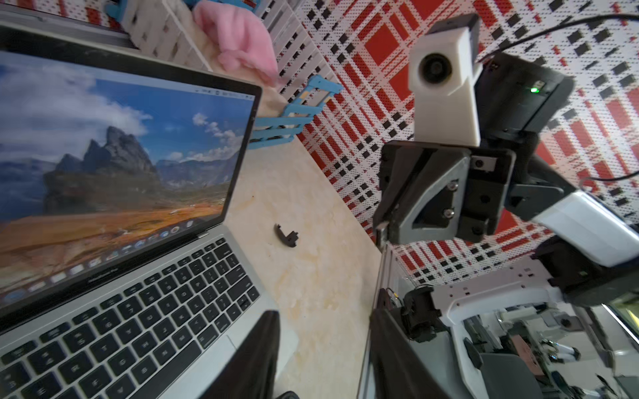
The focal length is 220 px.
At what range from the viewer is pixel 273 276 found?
38.3 centimetres

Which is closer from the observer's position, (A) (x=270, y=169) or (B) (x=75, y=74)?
(B) (x=75, y=74)

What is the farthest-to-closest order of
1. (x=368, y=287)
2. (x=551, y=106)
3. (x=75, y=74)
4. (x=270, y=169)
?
(x=368, y=287) → (x=270, y=169) → (x=551, y=106) → (x=75, y=74)

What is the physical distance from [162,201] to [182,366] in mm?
163

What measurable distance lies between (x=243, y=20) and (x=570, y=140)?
0.80m

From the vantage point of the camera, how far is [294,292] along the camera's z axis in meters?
0.40

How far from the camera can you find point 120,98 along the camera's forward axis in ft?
0.50

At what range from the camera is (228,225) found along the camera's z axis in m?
0.37

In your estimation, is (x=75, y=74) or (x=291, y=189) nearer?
(x=75, y=74)

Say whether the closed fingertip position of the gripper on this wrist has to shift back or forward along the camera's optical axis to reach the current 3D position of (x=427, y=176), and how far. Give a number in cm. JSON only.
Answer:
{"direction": "forward", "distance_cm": 6.1}

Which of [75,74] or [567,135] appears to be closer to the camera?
[75,74]

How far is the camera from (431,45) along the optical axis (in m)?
0.15

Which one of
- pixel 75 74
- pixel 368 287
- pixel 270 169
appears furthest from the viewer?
pixel 368 287

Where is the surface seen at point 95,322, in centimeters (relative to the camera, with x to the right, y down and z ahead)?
(-20.8, 10.8, 20.5)

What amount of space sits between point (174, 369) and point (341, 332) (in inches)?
11.53

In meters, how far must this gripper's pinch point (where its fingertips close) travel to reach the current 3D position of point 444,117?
0.16

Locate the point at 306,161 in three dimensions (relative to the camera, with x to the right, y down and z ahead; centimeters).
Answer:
(-4.8, -9.9, 67.2)

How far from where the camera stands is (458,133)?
174mm

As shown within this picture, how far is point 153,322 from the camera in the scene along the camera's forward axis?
0.23 m

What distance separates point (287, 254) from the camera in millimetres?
433

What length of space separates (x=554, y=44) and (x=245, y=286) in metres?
0.79

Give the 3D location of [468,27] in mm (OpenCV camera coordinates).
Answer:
(91, -99, 140)

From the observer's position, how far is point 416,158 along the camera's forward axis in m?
0.17

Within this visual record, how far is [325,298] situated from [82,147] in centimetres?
40.9

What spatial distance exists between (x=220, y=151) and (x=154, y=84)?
0.10m

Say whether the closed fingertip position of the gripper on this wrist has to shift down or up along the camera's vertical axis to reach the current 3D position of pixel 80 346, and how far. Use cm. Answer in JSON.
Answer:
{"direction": "down", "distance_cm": 7.1}

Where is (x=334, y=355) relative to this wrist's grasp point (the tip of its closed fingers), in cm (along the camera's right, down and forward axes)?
(2.1, 21.3, 30.1)
